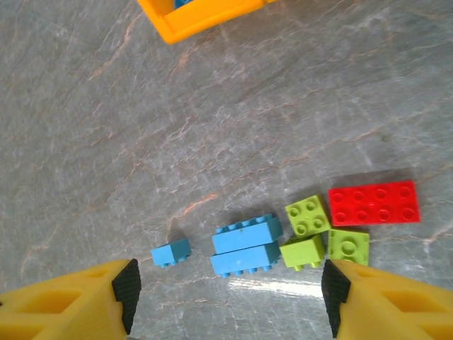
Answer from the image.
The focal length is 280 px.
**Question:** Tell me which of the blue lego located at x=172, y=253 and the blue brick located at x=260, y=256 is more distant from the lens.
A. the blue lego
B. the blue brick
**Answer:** A.

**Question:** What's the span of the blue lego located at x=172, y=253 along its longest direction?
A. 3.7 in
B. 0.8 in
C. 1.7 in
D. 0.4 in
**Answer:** C.

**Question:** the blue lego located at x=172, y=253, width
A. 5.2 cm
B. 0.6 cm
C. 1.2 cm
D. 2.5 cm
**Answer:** D.

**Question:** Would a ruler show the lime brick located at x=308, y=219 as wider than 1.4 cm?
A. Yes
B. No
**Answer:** A.

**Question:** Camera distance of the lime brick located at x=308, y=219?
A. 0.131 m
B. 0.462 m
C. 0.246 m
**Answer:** C.

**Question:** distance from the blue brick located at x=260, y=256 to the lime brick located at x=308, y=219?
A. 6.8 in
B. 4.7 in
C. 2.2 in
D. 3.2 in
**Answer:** C.

